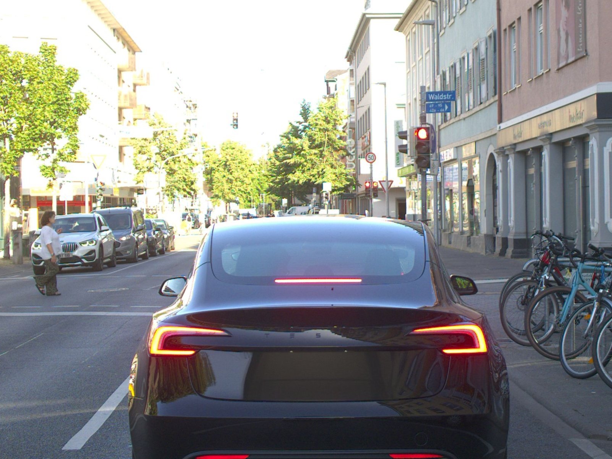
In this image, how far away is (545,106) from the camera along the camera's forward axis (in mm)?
34503

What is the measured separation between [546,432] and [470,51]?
40.8 metres

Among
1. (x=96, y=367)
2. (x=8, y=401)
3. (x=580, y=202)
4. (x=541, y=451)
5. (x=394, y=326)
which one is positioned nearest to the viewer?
(x=394, y=326)

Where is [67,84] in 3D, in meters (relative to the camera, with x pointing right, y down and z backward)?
(-9.76, -5.89, -53.62)

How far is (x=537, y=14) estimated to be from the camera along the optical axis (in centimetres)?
3540

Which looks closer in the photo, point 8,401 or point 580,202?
point 8,401

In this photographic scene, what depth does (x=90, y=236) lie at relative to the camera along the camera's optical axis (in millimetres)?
34669

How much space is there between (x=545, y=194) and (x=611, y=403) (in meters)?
25.4

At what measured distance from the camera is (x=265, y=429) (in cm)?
560

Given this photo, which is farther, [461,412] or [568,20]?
[568,20]

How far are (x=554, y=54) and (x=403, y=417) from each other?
2942cm

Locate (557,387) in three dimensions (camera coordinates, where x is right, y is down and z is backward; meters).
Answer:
(2.09, 1.30, -10.88)

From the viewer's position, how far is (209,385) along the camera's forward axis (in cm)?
568

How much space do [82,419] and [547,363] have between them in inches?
192

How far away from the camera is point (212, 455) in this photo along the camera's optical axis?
18.7 feet

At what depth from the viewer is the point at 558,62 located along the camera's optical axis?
107 ft

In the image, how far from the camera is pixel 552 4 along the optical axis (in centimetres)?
3380

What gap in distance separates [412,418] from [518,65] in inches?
1345

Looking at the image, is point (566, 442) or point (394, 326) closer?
point (394, 326)

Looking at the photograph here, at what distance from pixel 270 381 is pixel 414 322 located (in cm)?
68

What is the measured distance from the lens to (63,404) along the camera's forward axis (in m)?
10.2

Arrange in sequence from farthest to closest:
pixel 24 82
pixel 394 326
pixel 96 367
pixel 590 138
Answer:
pixel 24 82 > pixel 590 138 > pixel 96 367 > pixel 394 326

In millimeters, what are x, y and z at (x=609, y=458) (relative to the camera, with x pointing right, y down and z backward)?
(1823, 1368, -7879)
